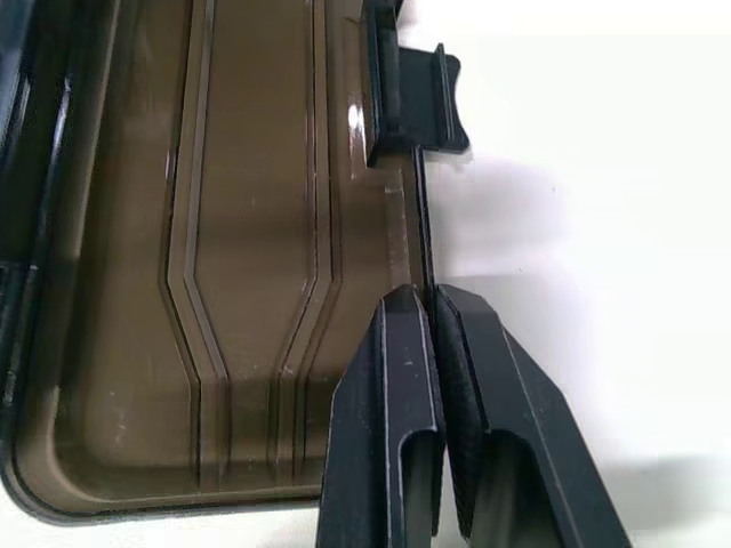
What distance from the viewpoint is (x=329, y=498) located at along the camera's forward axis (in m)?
0.055

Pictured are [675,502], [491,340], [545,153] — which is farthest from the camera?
[545,153]

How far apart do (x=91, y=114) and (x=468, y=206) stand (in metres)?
0.100

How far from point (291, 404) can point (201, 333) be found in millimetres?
25

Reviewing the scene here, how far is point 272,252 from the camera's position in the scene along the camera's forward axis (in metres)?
0.105

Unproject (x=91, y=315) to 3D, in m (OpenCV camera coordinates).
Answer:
(-0.057, 0.009, 0.095)

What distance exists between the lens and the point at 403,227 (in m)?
0.113

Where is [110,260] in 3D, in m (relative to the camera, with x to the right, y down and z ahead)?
(-0.055, -0.003, 0.099)

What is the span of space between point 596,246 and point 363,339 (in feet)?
0.281

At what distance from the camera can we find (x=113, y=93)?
0.113 meters

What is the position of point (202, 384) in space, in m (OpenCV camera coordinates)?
(-0.033, 0.023, 0.094)

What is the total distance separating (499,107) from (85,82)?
4.56 inches

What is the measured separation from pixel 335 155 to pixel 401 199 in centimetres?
2.1

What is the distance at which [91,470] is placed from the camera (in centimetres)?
8.7

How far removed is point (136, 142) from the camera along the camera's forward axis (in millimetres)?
109

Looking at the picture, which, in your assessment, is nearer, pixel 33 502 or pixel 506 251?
pixel 33 502

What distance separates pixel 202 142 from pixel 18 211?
0.042m

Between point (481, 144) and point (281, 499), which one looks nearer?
point (281, 499)

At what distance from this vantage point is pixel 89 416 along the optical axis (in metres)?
0.090

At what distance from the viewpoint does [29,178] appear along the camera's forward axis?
9.5 cm

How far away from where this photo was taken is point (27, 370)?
3.46 inches

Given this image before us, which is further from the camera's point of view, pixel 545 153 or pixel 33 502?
pixel 545 153

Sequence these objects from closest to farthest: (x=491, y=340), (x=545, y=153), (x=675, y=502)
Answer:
(x=491, y=340)
(x=675, y=502)
(x=545, y=153)
